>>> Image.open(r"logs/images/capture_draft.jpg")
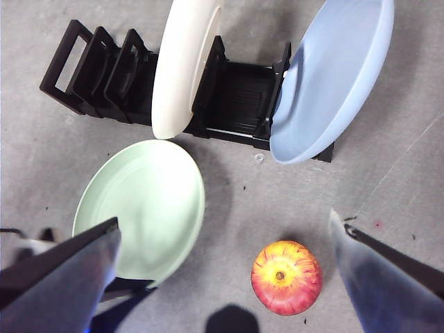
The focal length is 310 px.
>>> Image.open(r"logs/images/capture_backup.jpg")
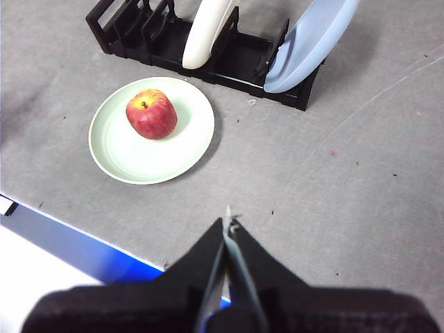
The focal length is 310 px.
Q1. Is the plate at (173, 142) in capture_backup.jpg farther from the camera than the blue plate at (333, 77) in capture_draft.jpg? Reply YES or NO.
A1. YES.

